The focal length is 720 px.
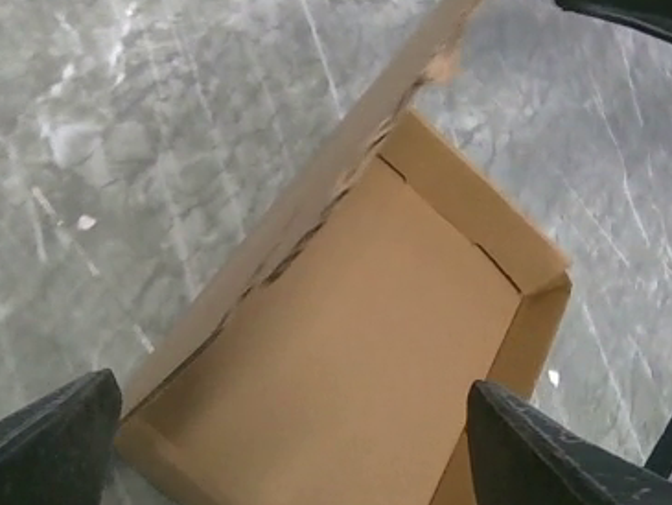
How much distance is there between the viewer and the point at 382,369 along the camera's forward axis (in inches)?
12.34

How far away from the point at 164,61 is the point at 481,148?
186 mm

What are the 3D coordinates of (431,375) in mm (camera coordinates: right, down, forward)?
(44, 56, 327)

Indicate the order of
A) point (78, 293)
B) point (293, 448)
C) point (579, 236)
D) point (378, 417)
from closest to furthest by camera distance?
point (78, 293)
point (293, 448)
point (378, 417)
point (579, 236)

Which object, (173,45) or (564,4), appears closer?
(564,4)

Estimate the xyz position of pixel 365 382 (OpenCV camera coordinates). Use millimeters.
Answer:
(13, 56, 307)

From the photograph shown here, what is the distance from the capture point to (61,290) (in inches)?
9.91

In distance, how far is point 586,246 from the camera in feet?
1.42

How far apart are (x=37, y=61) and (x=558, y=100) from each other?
326 millimetres

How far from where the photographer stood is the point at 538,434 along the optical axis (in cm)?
10.9

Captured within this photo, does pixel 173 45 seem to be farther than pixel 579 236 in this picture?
No

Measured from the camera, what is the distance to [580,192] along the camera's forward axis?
17.78 inches

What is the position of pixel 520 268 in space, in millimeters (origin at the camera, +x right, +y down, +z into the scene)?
(94, 8, 372)

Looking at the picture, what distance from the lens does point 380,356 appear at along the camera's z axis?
12.45 inches

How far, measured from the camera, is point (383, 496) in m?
0.29

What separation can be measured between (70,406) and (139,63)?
0.22m

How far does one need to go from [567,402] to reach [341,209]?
15.7 cm

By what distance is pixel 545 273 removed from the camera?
36.7cm

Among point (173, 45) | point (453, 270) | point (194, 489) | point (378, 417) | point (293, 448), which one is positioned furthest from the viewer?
point (453, 270)

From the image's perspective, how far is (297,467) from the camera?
0.898 feet

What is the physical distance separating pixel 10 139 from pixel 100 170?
0.03 metres

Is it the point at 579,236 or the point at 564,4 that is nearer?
the point at 564,4
